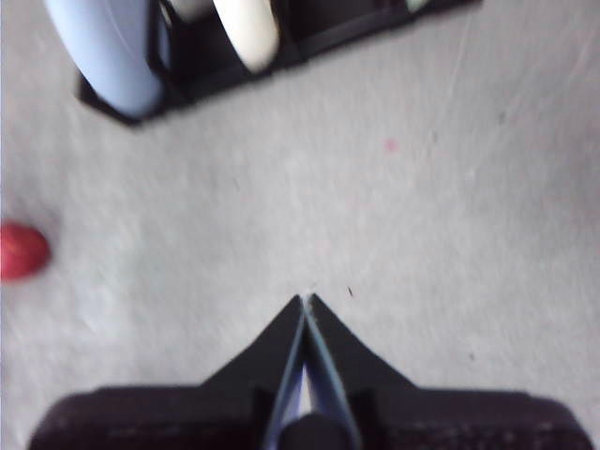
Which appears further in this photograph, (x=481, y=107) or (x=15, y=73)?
(x=15, y=73)

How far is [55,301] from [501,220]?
492 millimetres

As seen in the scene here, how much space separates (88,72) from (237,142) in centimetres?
14.8

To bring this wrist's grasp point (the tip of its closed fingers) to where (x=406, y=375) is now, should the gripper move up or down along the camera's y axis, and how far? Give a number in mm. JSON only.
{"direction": "down", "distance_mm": 92}

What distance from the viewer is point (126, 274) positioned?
1.546 ft

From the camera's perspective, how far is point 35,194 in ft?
1.860

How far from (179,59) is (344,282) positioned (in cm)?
32.5

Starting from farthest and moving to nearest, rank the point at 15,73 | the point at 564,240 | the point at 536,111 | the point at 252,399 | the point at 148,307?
the point at 15,73
the point at 148,307
the point at 536,111
the point at 564,240
the point at 252,399

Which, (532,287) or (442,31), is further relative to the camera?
(442,31)

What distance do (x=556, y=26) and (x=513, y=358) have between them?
0.264m

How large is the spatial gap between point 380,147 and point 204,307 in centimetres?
22.9

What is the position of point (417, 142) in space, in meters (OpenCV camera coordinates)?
(0.096, -0.070, 0.367)

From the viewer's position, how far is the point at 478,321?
12.51 inches

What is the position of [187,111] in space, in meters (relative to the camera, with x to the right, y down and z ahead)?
(-0.138, -0.130, 0.489)

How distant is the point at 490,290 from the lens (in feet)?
1.047

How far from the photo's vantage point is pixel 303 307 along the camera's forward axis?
0.389 ft

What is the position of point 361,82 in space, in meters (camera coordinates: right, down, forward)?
(0.051, -0.135, 0.404)

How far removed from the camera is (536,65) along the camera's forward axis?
0.341 meters

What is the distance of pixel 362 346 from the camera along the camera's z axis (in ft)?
0.317

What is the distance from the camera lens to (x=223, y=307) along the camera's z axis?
1.345 ft

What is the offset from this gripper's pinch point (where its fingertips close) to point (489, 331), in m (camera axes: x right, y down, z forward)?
(0.134, 0.054, 0.179)

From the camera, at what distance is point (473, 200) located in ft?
1.110

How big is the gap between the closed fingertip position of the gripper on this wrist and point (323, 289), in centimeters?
24.2

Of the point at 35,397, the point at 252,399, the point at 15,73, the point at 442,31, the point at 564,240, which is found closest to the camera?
the point at 252,399

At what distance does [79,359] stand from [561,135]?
0.517 metres

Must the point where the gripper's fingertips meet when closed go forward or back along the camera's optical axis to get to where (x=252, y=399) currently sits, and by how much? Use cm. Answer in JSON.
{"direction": "back", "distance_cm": 7.8}
